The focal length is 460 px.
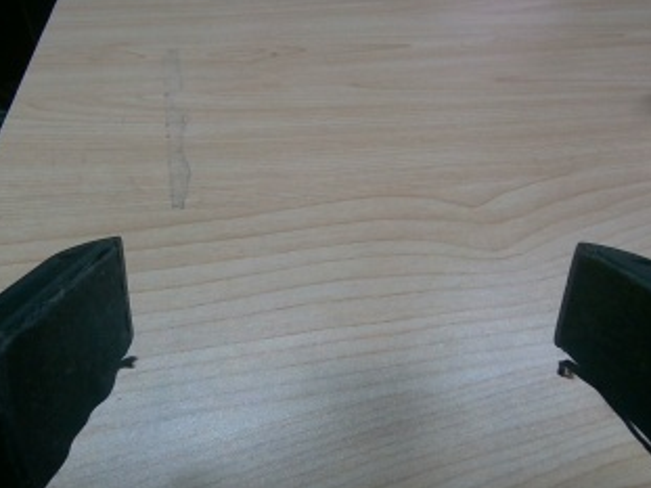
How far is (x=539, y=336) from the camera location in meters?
0.152

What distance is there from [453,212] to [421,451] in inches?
4.02

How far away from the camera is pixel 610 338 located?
0.268 feet

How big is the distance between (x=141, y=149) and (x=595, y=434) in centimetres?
20.5

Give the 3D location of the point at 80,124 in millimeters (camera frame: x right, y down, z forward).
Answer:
(-124, -60, 222)

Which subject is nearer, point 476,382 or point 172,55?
point 476,382

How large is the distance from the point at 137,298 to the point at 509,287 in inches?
5.14

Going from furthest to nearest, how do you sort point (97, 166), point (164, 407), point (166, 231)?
point (97, 166)
point (166, 231)
point (164, 407)

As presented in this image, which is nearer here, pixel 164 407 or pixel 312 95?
pixel 164 407

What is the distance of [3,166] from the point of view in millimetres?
194

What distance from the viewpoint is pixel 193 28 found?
1.043 feet

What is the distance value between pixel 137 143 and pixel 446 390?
17.4 cm

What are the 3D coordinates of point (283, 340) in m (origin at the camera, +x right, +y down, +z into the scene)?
(-0.013, 0.031, 0.144)

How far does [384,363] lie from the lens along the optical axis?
140 mm

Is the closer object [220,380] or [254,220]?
[220,380]

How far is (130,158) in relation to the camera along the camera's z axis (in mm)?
205

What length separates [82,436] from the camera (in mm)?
118

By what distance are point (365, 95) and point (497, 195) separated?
0.102 m

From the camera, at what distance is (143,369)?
13.3cm

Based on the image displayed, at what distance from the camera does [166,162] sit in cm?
20.5

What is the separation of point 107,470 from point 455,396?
0.317 feet

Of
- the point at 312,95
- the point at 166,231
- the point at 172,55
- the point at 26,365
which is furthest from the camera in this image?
the point at 172,55

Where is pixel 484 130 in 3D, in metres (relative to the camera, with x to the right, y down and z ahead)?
(0.083, -0.059, 0.241)
